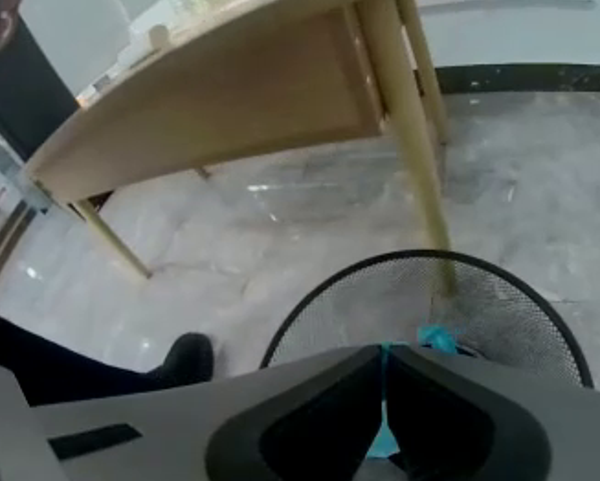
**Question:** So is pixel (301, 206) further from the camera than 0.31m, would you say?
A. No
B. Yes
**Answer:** B

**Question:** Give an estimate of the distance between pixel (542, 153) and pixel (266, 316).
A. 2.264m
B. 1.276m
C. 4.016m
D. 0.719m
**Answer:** D

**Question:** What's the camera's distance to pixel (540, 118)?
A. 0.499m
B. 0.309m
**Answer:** A

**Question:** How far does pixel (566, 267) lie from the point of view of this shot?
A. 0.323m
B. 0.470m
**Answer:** A

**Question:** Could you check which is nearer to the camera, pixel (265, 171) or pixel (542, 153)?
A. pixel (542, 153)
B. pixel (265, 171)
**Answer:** A

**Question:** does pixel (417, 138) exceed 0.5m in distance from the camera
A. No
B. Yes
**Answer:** A

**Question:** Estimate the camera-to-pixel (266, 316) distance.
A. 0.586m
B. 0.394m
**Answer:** A

